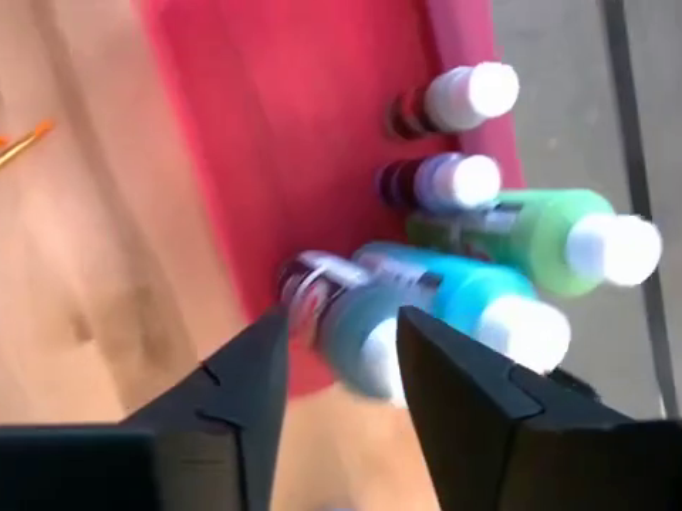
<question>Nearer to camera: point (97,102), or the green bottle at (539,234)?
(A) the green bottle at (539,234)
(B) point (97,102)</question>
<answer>(A) the green bottle at (539,234)</answer>
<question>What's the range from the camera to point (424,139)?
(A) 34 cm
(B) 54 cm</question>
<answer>(A) 34 cm</answer>
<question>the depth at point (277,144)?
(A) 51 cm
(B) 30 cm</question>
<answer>(B) 30 cm</answer>
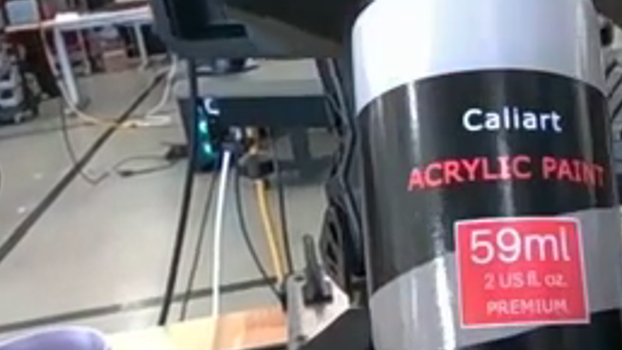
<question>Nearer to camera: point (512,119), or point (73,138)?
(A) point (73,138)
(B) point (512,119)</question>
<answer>(B) point (512,119)</answer>
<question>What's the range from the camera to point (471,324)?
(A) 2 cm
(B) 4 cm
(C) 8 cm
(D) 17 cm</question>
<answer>(C) 8 cm</answer>
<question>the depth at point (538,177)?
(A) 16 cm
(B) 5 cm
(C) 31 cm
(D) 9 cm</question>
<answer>(D) 9 cm</answer>
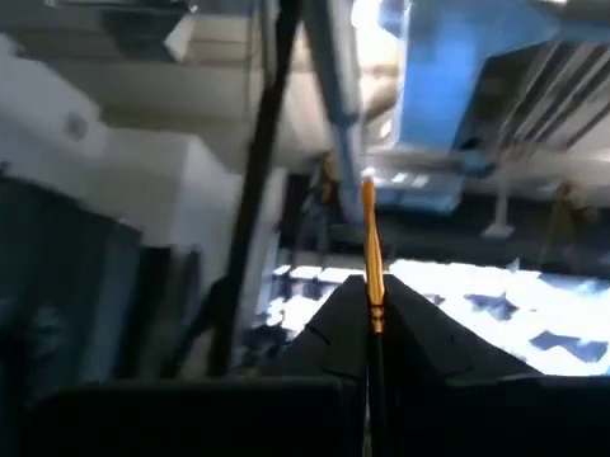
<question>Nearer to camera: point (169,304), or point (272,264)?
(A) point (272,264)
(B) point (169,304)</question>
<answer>(B) point (169,304)</answer>
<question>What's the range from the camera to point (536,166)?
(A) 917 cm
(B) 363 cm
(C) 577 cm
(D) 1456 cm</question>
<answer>(B) 363 cm</answer>
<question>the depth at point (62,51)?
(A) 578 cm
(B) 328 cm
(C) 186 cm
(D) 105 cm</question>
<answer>(B) 328 cm</answer>
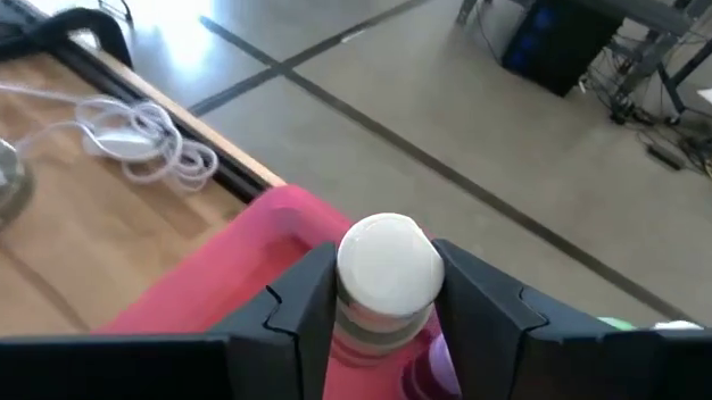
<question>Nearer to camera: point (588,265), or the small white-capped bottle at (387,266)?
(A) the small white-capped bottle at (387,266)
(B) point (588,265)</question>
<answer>(A) the small white-capped bottle at (387,266)</answer>
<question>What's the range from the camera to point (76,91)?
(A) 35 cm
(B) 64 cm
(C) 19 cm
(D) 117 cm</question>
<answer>(A) 35 cm</answer>
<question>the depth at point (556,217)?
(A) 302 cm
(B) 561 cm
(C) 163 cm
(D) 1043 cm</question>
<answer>(C) 163 cm</answer>
